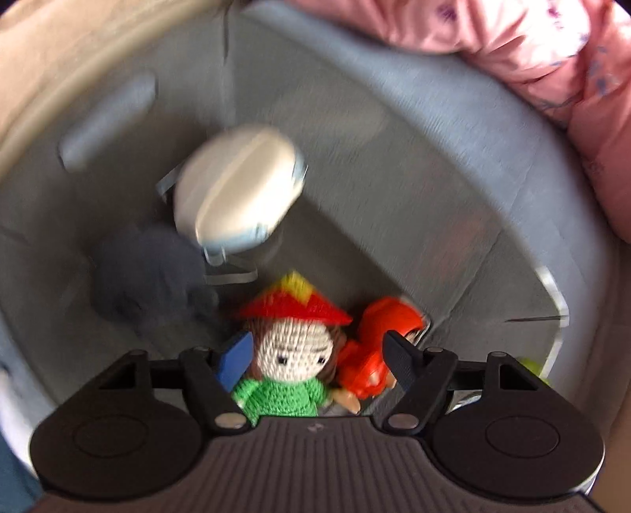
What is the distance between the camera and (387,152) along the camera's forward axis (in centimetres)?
28.2

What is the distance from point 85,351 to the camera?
195 millimetres

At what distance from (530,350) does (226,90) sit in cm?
45.0

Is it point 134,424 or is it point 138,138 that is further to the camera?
point 138,138

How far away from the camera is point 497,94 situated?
0.360 meters

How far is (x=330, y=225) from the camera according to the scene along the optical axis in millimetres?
258

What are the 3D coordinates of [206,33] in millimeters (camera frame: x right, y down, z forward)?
(-146, -305, 267)

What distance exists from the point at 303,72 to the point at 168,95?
0.507 ft

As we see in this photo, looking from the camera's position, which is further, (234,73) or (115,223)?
(234,73)

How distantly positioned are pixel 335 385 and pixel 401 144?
0.816 ft

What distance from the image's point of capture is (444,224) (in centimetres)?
28.0

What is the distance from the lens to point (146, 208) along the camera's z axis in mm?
225

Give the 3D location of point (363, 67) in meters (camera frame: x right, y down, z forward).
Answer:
(0.056, -0.257, 0.307)

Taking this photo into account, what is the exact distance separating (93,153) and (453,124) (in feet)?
1.389

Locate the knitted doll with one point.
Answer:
(292, 355)

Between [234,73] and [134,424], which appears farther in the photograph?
[234,73]

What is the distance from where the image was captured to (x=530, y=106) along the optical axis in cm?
37.3

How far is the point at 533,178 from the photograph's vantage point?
1.072 ft
